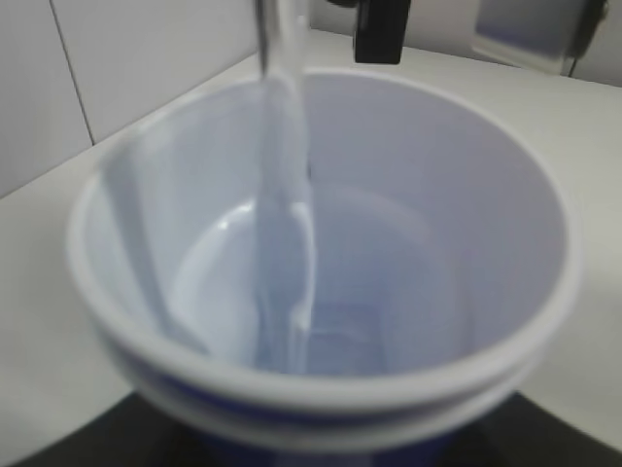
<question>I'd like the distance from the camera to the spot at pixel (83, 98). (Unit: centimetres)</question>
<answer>The z-distance from the camera to the spot at pixel (83, 98) is 39.3 centimetres.</answer>
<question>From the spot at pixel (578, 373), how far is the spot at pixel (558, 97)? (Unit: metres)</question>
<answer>The spot at pixel (558, 97) lies at a distance from the spot at pixel (578, 373) of about 0.375 metres.</answer>
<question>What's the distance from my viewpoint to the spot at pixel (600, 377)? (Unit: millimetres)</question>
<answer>In camera coordinates, the spot at pixel (600, 377) has a depth of 255 millimetres.</answer>
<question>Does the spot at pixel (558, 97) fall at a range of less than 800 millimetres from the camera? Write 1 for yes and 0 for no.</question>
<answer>1</answer>
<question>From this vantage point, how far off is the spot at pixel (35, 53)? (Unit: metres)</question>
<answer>Along the camera's viewing axis, the spot at pixel (35, 53) is 0.344 metres out.</answer>
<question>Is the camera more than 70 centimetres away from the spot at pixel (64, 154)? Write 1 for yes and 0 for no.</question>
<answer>0</answer>
